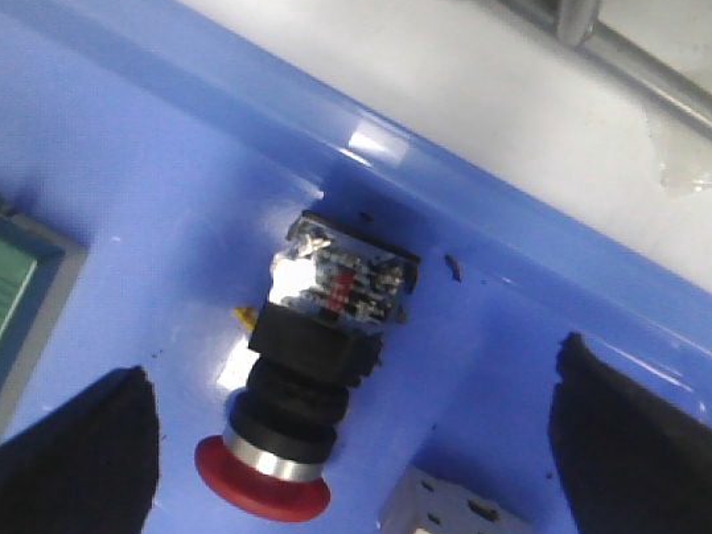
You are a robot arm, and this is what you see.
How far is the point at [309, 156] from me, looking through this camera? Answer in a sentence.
It's roughly 17.9 centimetres from the lens.
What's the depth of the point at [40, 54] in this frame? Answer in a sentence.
The point at [40, 54] sits about 19.3 centimetres away.
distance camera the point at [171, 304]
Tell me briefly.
About 20.0 centimetres from the camera.
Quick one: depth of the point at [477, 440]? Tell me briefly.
Maybe 20.1 centimetres.
